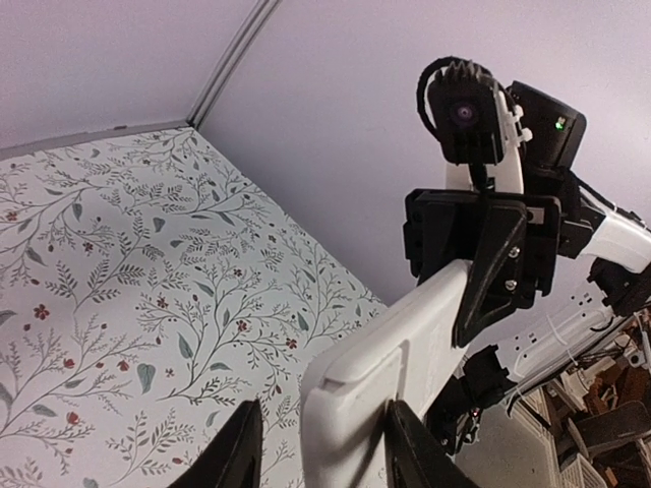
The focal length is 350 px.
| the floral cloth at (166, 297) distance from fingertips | 34.0 centimetres. |
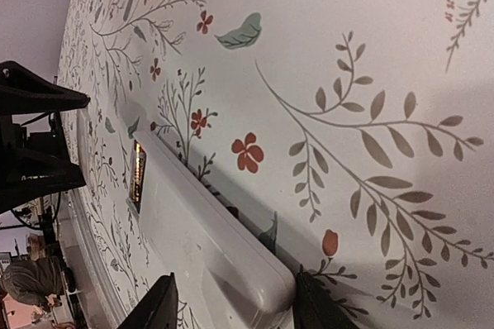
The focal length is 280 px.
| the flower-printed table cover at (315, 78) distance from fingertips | 7.8 centimetres. |
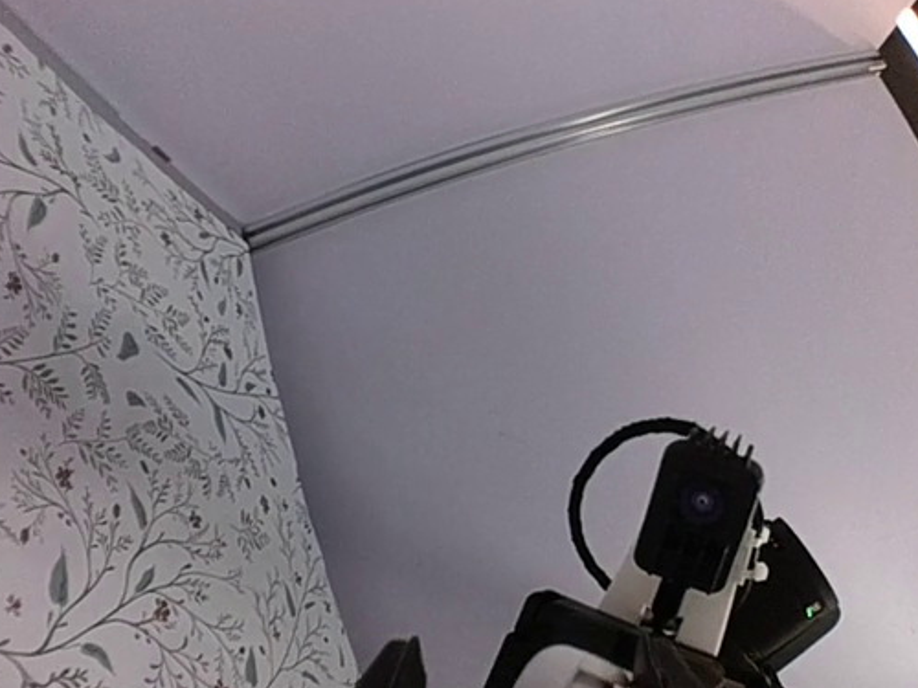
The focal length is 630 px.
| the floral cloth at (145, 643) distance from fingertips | 32.3 centimetres. |
